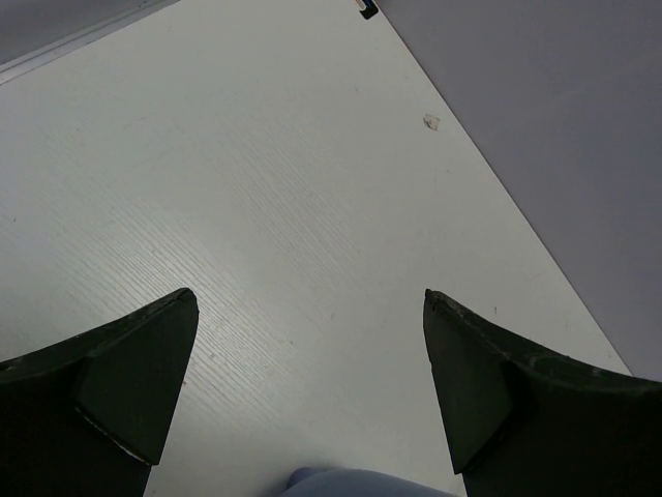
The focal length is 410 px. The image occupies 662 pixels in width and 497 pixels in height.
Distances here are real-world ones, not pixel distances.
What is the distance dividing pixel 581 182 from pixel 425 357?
31.8cm

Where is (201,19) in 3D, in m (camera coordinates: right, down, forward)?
(-0.118, -0.225, 0.388)

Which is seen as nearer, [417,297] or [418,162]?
[417,297]

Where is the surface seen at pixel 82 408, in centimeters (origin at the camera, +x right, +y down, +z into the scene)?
(-4.7, 3.0, 7.8)

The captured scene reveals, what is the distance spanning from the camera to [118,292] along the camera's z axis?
1.008 feet

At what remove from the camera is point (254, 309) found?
36.2 centimetres

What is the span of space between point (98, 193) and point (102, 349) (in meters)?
0.267

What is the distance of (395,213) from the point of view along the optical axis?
475mm

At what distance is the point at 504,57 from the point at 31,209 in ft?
1.688

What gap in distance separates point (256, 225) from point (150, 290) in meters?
0.109

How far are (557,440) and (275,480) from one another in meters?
0.332

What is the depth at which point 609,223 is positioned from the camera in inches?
21.47

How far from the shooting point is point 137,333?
100 mm

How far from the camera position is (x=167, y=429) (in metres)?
0.122

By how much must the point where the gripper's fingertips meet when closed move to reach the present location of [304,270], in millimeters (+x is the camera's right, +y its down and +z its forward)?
(-13, 1, 247)

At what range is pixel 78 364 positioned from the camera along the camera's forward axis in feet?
0.256

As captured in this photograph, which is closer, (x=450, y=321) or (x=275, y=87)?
(x=450, y=321)

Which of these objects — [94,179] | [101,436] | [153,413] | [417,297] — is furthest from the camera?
[417,297]

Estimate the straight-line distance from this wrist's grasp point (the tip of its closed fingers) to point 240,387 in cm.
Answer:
22.6

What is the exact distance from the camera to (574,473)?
64mm

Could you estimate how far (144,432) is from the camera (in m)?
0.106

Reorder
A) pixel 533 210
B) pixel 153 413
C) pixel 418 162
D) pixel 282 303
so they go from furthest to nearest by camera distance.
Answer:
pixel 533 210
pixel 418 162
pixel 282 303
pixel 153 413

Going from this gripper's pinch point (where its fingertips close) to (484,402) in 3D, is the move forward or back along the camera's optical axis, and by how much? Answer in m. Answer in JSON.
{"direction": "back", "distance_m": 0.057}

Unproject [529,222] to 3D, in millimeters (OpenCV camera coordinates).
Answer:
(315, -46, 618)

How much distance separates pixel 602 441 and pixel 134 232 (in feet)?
1.078

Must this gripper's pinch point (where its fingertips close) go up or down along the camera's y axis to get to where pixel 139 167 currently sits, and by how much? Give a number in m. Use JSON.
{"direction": "up", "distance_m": 0.087}

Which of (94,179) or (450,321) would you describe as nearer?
(450,321)
